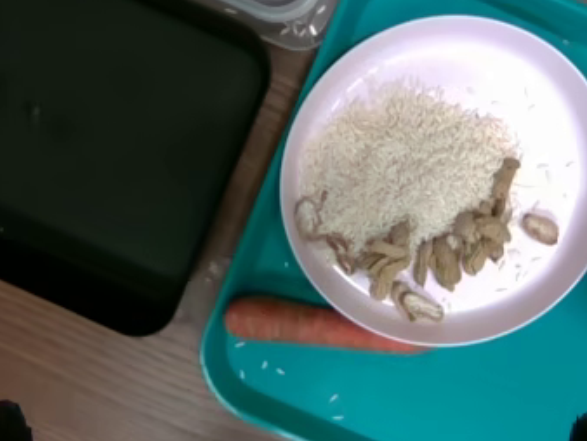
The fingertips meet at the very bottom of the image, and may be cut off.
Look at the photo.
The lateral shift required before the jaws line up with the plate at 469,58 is 9.3 centimeters right.
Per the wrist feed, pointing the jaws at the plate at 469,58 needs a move up.
